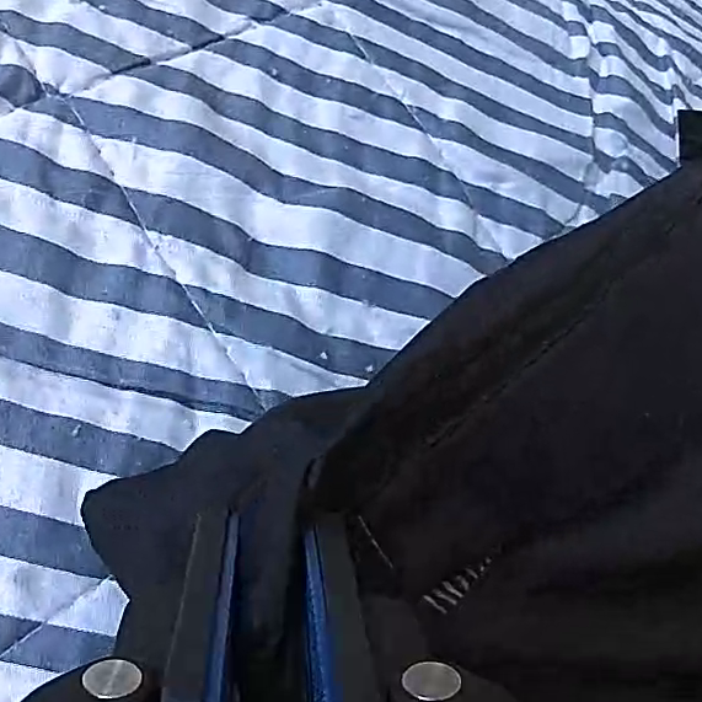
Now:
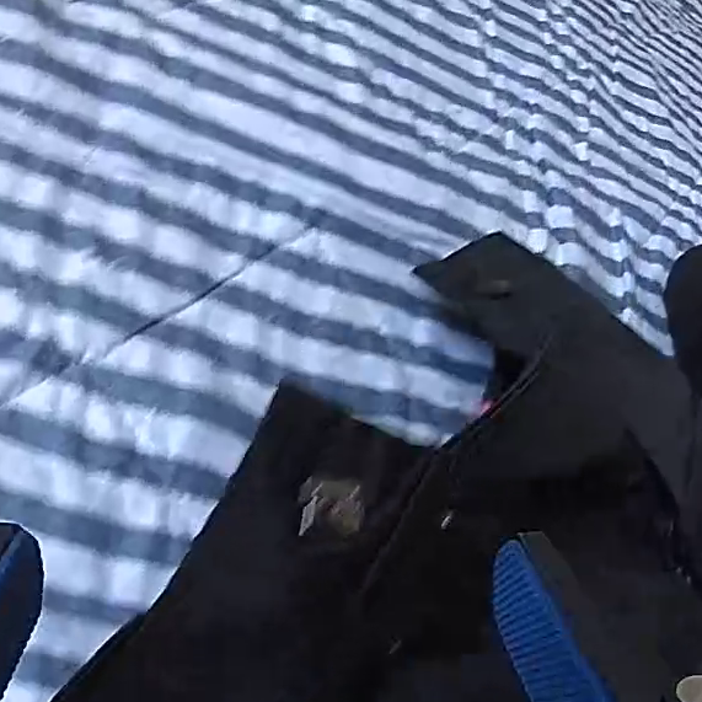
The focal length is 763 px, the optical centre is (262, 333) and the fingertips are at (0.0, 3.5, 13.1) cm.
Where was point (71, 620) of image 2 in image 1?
[21, 361]
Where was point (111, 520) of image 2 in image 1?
[78, 254]
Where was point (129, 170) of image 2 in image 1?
out of view
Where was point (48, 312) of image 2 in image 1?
[25, 46]
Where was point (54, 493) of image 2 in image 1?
[13, 220]
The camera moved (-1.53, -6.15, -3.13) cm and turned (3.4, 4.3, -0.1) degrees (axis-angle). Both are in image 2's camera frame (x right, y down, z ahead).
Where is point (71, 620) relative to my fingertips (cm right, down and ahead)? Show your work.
Same point in image 1: (21, 361)
Lens distortion: too large to triangulate
Depth by eye: about 19.2 cm
Right of the camera: about -5.2 cm
Down from the camera: about 7.8 cm
Offset = (right, down, depth) - fingertips = (-5.2, 7.8, 19.2) - (0.0, 3.5, 13.1) = (-5.2, 4.3, 6.1) cm
Between the fingers? no
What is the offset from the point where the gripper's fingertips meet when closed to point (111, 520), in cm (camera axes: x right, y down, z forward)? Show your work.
Same point in image 1: (78, 254)
Lens distortion: small
Without the rotation = (78, 254) rotated by (-3.4, -4.3, 0.1) degrees = (17, 298)
Parallax in y = 298 - 520 = -222 px
Pixels from centre = 298 - 333 = -35 px
Depth = (focal length * move down - pixels from centre * move ahead) / parallax = (763 * (-6.15) - (-35) * (-3.13)) / (-222) = (-4692.45 - 109.55) / (-222) = -4802 / (-222) = 21.6 cm
Right of the camera: about -4.4 cm
Down from the camera: about 5.5 cm
Offset = (right, down, depth) - fingertips = (-4.4, 5.5, 21.6) - (0.0, 3.5, 13.1) = (-4.4, 2.0, 8.5) cm
Between the fingers? no
